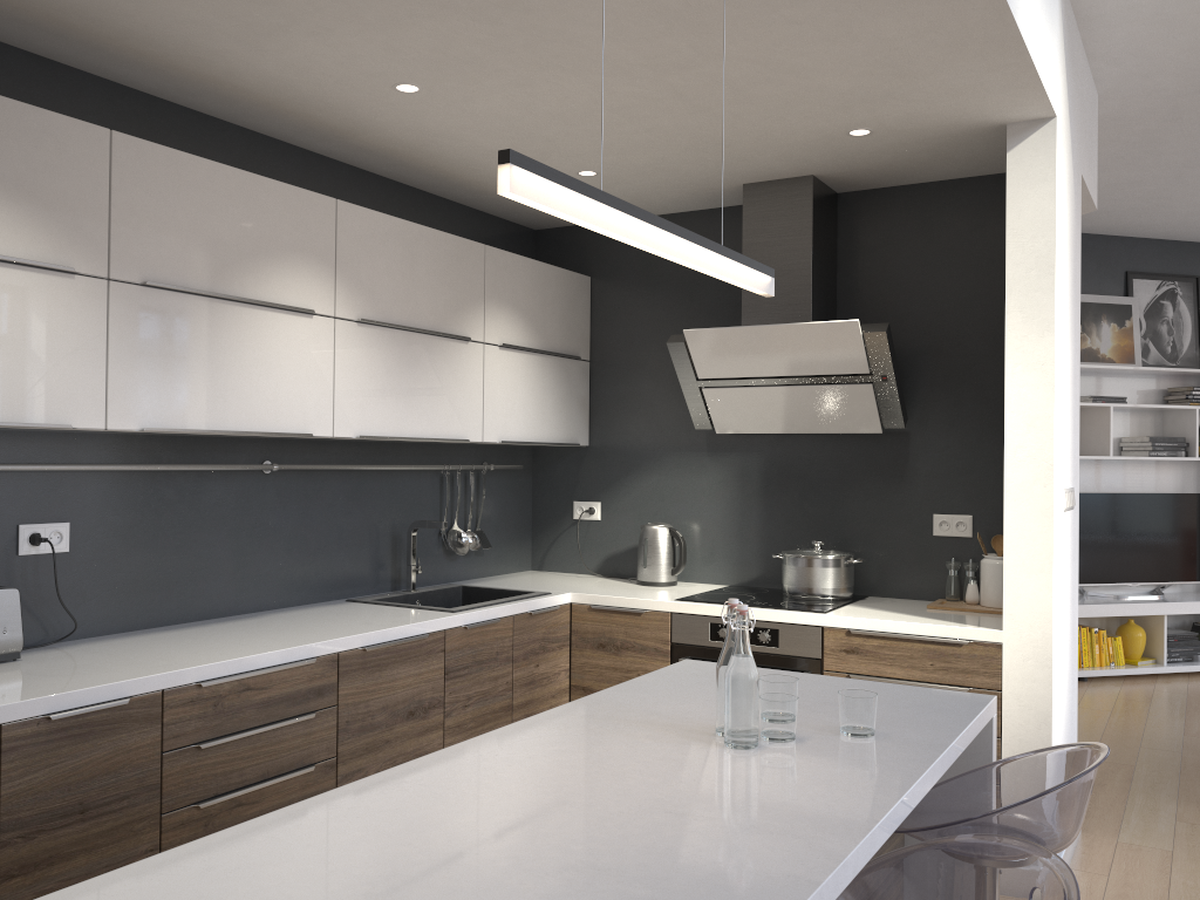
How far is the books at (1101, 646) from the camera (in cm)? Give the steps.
Endpoints: (1101, 631), (1102, 667)
Actual size ≈ 23.9 cm
Apparent size = √((1102 − 1101)² + (667 − 631)²) = 36 px
Focal length ≈ 1040 px
Depth = focal length × actual size / apparent size = 1040 × 23.9 / 36 = 690.4 cm
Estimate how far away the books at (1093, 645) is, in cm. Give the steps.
Endpoints: (1094, 627), (1091, 667)
Actual size ≈ 26.3 cm
Apparent size = √((1094 − 1091)² + (667 − 627)²) = 40 px
Depth = focal length × actual size / apparent size = 1040 × 26.3 / 40 = 683.8 cm
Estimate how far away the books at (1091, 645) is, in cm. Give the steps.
Endpoints: (1091, 627), (1090, 667)
Actual size ≈ 26.7 cm
Apparent size = √((1091 − 1090)² + (667 − 627)²) = 40 px
Depth = focal length × actual size / apparent size = 1040 × 26.7 / 40 = 694.2 cm
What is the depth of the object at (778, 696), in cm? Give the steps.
Endpoints: (716, 697), (875, 697)
Actual size ≈ 30.9 cm
Apparent size = 875 − 716 = 159 px
Depth = focal length × actual size / apparent size = 1040 × 30.9 / 159 = 202.1 cm
